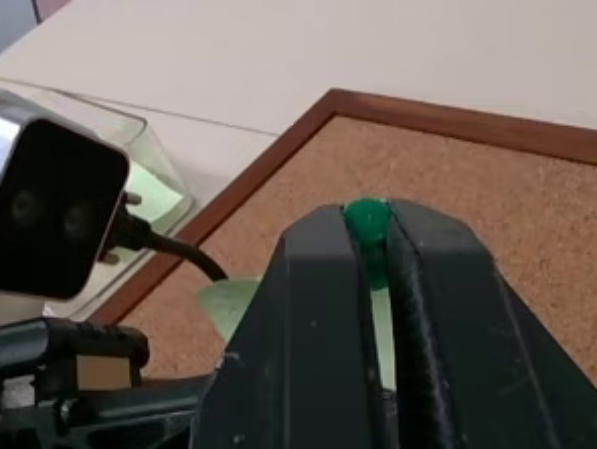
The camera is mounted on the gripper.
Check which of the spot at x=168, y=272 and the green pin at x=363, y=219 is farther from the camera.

the spot at x=168, y=272

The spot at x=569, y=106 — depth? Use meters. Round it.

~0.36 meters

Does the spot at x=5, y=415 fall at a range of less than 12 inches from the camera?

yes

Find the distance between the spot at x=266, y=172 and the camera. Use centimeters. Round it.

~40 centimeters

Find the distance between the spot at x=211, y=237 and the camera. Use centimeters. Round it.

~38 centimeters

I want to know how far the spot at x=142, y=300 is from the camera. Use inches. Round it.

~15 inches

